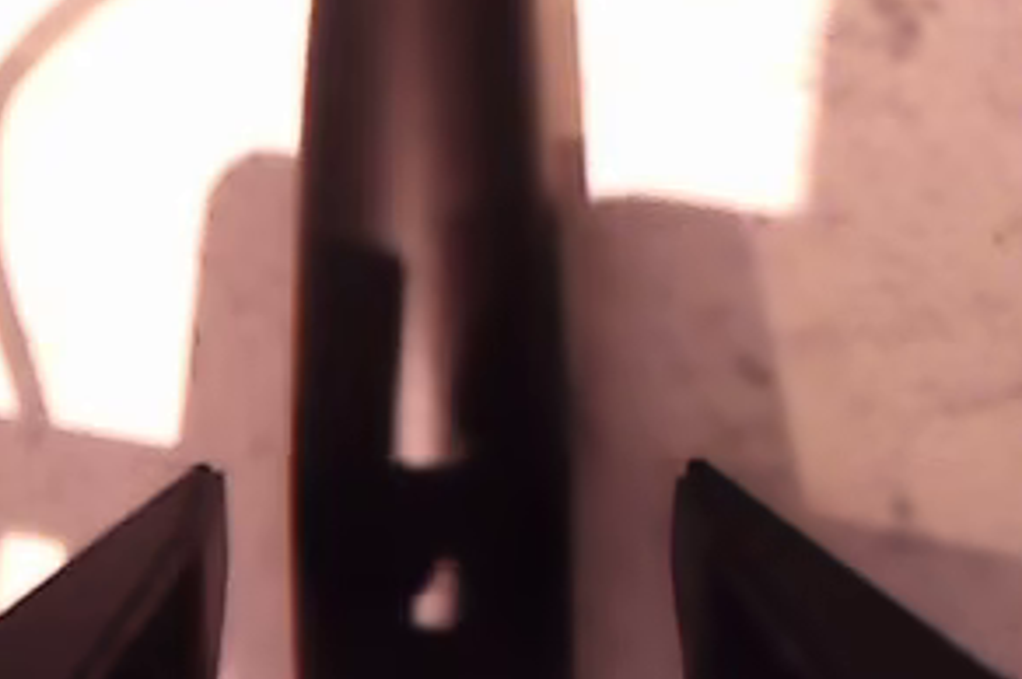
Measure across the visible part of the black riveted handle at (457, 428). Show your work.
Physical size ≈ 2.2 cm
Endpoints: (291, 429), (571, 428)
Size in the image = sqrt((571 - 291)^2 + (429 - 428)^2) = 280 px
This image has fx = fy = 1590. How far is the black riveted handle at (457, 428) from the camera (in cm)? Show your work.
Depth = focal length * physical size / size in the image = 1590 * 2.2 / 280 = 12.5 cm
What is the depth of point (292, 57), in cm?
14.9
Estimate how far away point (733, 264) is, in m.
0.13
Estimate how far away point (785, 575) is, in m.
0.11
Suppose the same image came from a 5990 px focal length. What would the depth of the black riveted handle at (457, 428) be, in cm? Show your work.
Depth = focal length * physical size / size in the image = 5990 * 2.2 / 280 = 47.1 cm
